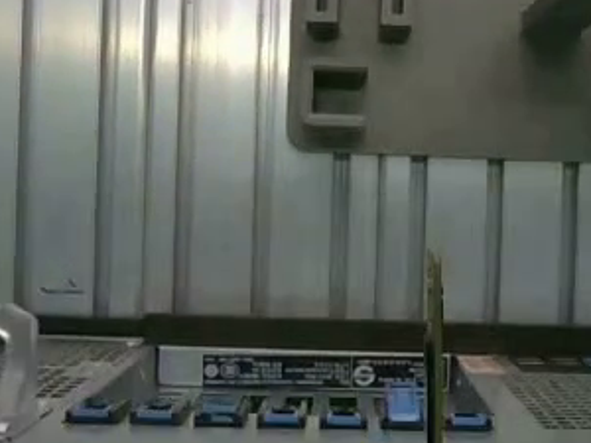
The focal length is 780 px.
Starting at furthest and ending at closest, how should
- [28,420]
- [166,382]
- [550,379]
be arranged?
[166,382] > [550,379] > [28,420]

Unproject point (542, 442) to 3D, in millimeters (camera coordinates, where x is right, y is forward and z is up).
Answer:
(77, 238, -69)

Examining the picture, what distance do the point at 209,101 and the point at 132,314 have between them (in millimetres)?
115

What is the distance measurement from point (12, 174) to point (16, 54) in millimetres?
61

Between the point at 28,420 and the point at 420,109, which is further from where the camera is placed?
the point at 420,109

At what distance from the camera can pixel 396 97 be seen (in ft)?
1.28

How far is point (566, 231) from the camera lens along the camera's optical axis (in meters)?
0.39

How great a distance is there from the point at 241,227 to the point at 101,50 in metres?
0.12

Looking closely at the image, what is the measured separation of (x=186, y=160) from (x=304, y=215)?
66 mm

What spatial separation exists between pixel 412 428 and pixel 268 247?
167 mm

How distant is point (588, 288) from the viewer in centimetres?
39.3

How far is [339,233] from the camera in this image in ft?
1.32

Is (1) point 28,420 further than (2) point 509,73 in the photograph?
No

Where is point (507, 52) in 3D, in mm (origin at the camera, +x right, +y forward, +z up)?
(108, 386, 86)

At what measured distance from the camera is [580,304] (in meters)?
0.39

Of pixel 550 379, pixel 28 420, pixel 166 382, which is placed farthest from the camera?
pixel 166 382

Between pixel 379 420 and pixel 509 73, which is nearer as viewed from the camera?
pixel 379 420

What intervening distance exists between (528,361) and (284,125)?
6.65 inches

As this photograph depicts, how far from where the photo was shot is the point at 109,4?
40.7cm

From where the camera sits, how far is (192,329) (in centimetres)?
39.0

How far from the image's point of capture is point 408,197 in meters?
0.40

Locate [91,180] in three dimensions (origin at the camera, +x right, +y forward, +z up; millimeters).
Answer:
(-102, 409, 21)

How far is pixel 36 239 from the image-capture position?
0.41m
